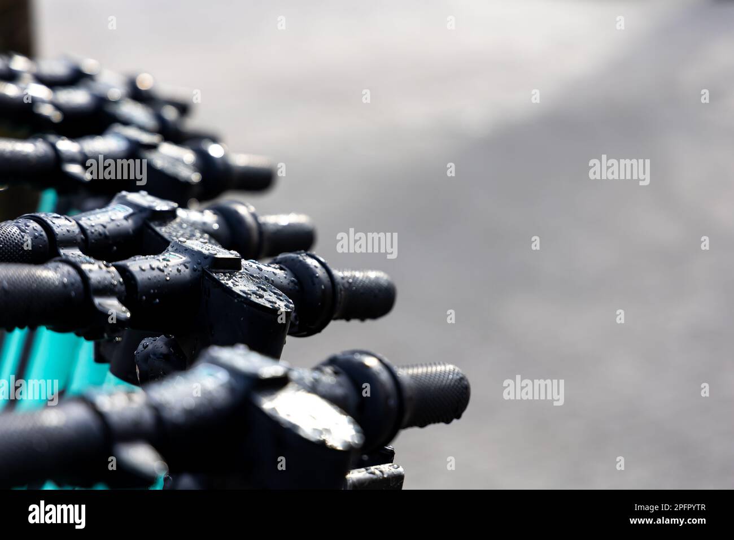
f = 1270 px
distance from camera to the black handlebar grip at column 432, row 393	31.3 inches.
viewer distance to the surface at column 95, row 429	24.3 inches.
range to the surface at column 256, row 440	26.2 inches.
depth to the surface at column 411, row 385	30.7 inches.
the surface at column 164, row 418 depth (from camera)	25.3 inches.
